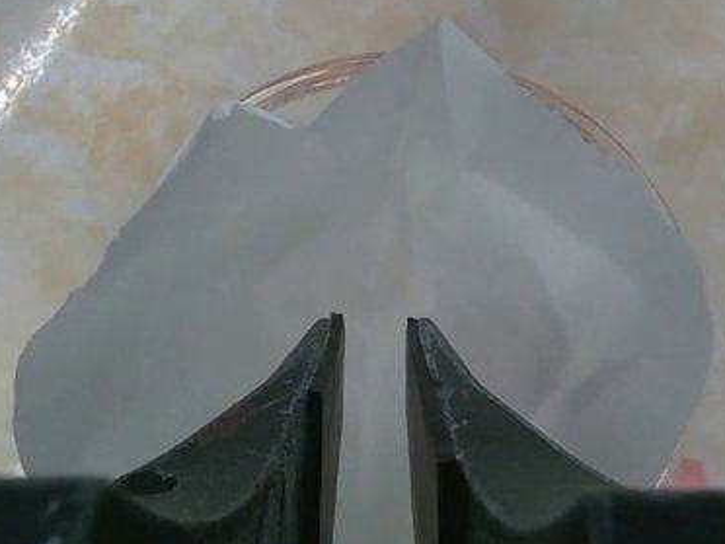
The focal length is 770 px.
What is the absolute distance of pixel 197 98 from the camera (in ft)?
1.096

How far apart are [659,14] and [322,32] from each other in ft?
0.467

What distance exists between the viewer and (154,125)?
13.34 inches

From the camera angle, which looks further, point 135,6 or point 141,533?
point 135,6

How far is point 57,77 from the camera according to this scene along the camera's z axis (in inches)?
13.29

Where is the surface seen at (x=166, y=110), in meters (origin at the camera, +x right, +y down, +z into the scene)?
(-0.086, -0.072, 0.337)

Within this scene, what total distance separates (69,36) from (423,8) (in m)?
0.155

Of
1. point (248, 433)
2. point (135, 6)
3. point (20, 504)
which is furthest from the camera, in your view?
point (135, 6)

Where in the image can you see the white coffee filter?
[433, 203]

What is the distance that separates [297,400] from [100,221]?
0.910ft

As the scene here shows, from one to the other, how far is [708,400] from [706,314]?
4.1 centimetres

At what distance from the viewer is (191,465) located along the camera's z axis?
0.080m

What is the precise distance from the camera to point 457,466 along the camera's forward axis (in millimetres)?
79

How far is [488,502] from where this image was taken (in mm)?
65

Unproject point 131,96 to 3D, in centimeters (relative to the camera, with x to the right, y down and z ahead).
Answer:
(-10.2, -7.8, 33.7)

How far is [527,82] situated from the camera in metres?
0.320

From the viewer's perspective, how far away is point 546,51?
0.316m

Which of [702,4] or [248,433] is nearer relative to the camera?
[248,433]
